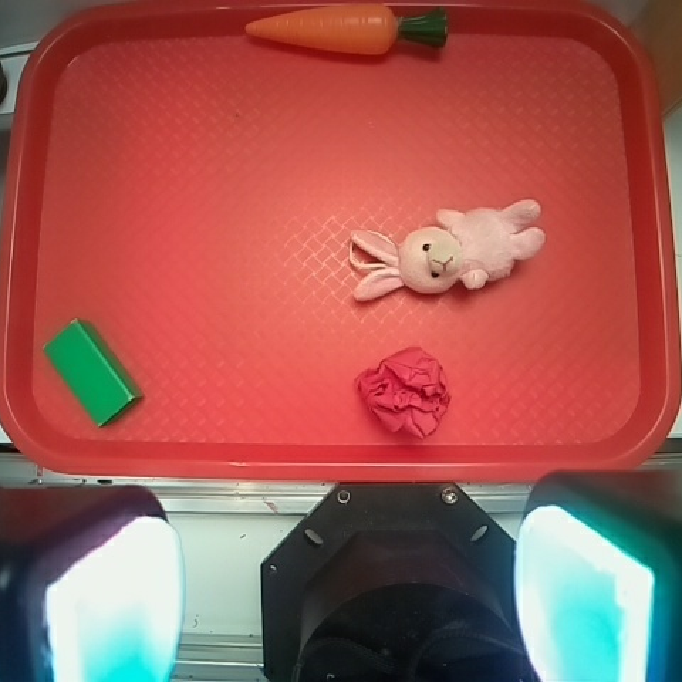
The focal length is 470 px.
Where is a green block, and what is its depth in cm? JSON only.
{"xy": [93, 371], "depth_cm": 27.7}
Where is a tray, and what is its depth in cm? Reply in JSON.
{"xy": [324, 458], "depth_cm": 27.1}
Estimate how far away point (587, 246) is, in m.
0.285
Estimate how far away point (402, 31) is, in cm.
28.6
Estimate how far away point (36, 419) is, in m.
0.284
